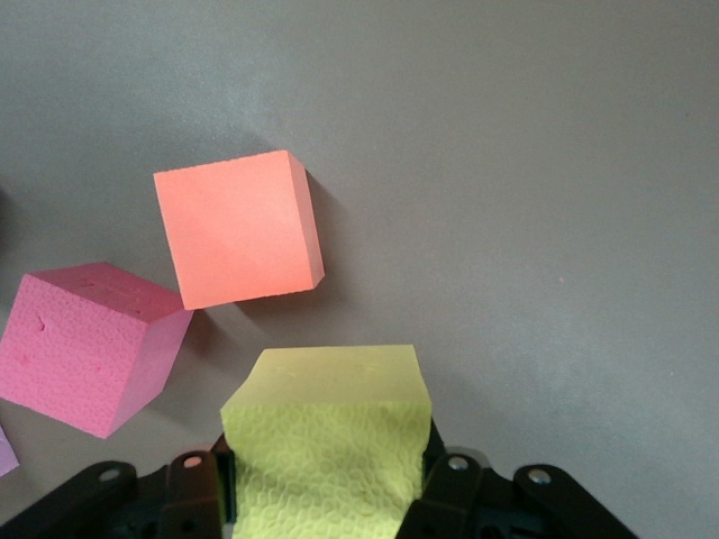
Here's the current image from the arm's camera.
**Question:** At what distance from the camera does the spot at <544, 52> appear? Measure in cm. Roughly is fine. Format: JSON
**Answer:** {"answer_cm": 24}

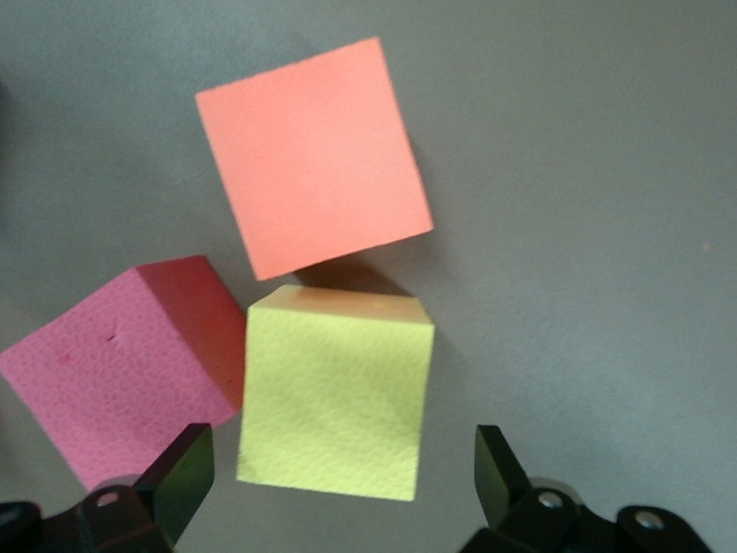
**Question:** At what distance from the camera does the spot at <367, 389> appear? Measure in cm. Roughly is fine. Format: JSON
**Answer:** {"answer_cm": 15}

